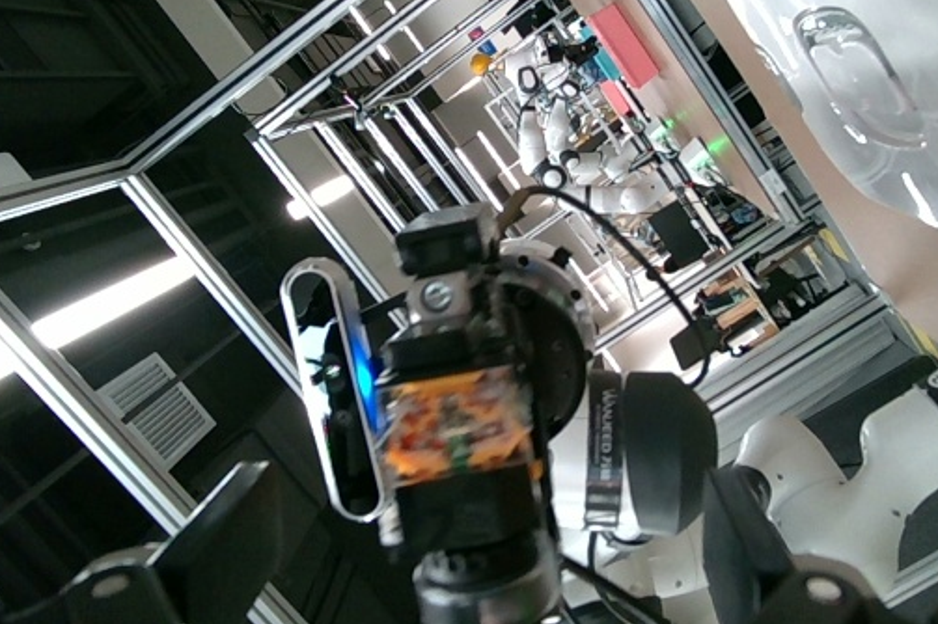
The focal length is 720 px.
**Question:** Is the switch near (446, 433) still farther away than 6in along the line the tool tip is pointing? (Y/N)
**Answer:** N

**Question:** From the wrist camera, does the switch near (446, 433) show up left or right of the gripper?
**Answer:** left

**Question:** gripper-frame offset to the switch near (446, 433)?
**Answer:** 1.0in to the left, then 1.4in down, then 4.5in forward

